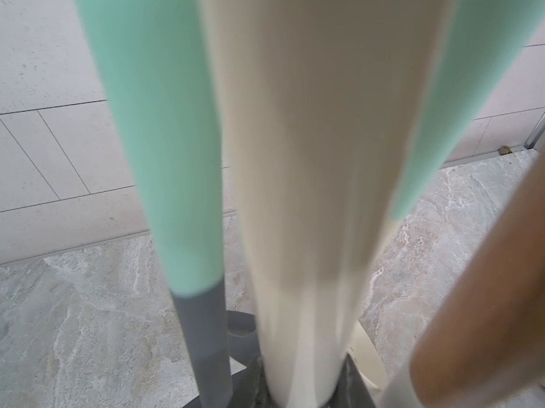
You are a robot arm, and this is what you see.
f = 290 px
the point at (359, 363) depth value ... 266 millimeters.
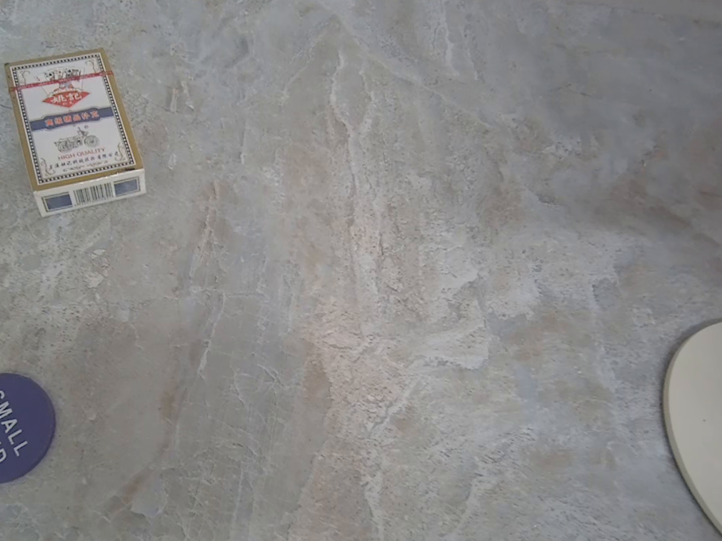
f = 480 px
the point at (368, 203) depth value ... 303 millimeters.
